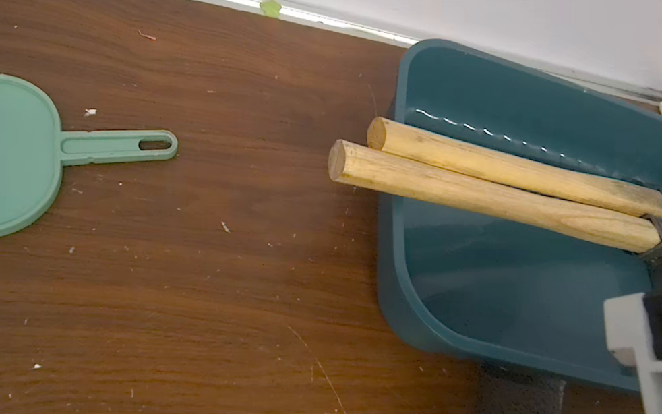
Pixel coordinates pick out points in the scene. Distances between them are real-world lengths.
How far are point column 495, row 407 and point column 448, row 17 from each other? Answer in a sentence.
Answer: The segment joining point column 495, row 407 and point column 448, row 17 has a length of 37.1 cm.
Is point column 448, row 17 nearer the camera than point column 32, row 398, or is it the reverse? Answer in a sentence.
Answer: Measured from the camera, the closer of point column 448, row 17 and point column 32, row 398 is point column 32, row 398.
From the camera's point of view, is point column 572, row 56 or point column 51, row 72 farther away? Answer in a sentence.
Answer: Of the two, point column 51, row 72 and point column 572, row 56, the farther is point column 572, row 56.
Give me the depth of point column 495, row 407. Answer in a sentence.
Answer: The estimated depth of point column 495, row 407 from the camera is 28.6 cm.
